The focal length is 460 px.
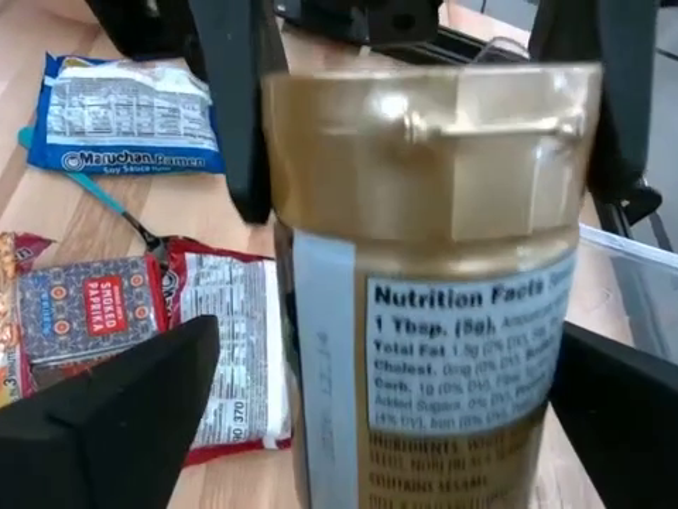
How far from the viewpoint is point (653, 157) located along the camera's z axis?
2.39 meters

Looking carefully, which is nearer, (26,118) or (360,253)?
(360,253)

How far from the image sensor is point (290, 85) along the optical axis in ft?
0.22

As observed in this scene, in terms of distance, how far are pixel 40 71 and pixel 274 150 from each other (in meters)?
0.43

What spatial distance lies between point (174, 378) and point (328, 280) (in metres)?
0.04

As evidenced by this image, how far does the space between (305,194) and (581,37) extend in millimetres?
62

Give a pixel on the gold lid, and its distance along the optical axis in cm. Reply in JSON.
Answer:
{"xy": [434, 127], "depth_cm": 6.0}

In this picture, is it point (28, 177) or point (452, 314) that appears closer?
point (452, 314)

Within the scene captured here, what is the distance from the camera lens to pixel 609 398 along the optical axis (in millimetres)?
83

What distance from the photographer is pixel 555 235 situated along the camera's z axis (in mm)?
70

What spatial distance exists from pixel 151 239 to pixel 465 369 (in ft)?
1.08

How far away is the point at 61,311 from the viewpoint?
27.2 cm

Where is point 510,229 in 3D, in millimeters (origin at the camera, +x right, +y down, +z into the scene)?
(24, -4, 66)

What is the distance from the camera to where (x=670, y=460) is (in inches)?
2.76

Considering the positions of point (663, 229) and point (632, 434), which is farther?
point (663, 229)

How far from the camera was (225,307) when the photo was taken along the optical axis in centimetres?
29.0

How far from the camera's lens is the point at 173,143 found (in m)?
0.37

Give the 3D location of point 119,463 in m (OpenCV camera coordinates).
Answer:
(-0.033, 0.031, 0.068)
